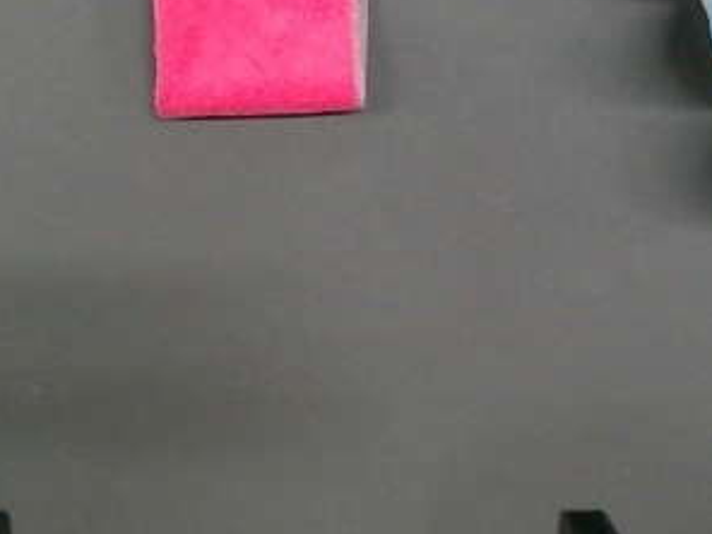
(1) The surface at (636, 412) closer than 150 cm to the lens?
Solution: yes
(2) How distant is the surface at (636, 412) from the surface at (405, 316)? Give it in centimetres.
Solution: 16.0
(3) What's the range from the camera to the surface at (405, 316)? Give it in centimetres.
Solution: 58.2
(4) How long would a straight line from the surface at (667, 258) to the surface at (354, 107) be? Give it in centimetres.
Solution: 21.4
(5) From the viewpoint of this shot, is the surface at (75, 340) under 130 cm away?
Solution: yes
(6) depth from camera for the surface at (354, 107)
Give it in centimetres.
Solution: 53.6
(7) Along the viewing direction, how far away is the surface at (313, 25)? Give it in centimetres.
Solution: 52.0
